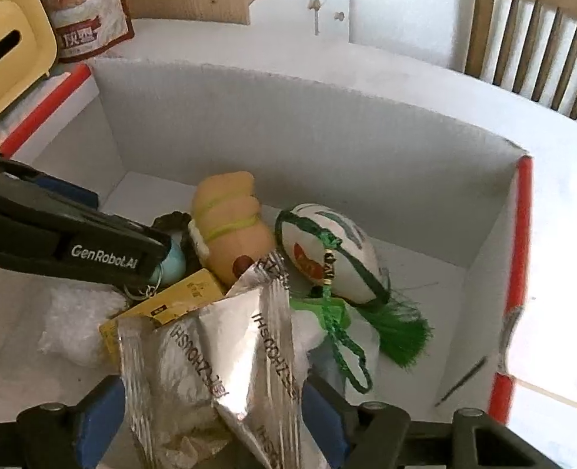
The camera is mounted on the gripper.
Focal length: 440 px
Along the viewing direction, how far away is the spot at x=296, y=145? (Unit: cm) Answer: 26.1 cm or so.
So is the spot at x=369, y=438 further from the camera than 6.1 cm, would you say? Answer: yes
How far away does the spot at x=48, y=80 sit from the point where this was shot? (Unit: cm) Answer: Looks like 42.4 cm.
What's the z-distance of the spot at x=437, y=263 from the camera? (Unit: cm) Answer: I'd say 28.4 cm.
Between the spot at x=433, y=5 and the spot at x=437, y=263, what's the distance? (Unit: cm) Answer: Around 91.2 cm, point to point.
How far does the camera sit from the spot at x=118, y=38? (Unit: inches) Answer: I'd estimate 18.7 in.
